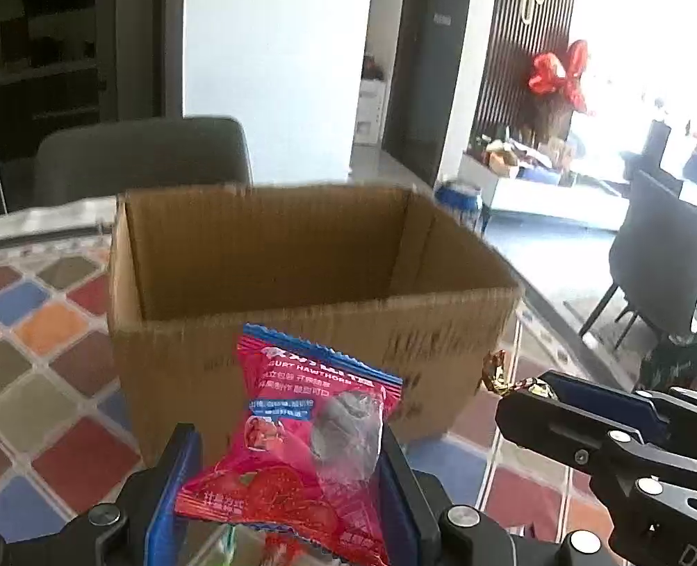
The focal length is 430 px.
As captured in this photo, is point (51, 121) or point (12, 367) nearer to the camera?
point (12, 367)

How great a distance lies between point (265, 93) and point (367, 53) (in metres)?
2.72

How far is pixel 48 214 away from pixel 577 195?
9.551 feet

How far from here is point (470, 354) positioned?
0.26 meters

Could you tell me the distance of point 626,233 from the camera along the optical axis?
126.7cm

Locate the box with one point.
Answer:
[316, 300]

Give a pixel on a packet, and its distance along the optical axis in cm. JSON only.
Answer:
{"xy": [295, 460], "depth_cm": 9.3}

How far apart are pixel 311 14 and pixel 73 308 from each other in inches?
48.72

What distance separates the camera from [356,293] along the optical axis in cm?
39.4

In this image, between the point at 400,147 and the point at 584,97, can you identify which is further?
the point at 400,147

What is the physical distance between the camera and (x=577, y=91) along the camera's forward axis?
2233mm

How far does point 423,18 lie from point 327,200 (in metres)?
3.50

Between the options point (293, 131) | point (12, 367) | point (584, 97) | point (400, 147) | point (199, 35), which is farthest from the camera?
point (400, 147)

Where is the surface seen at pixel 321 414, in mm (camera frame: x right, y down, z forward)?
(-7, 34, 107)

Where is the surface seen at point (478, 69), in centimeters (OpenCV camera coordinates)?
(83.9, -131.9, 233.2)

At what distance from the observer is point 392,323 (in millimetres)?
214

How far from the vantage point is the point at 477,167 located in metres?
2.42

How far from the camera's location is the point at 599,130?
2.67 meters

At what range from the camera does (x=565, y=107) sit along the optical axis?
2.38 metres
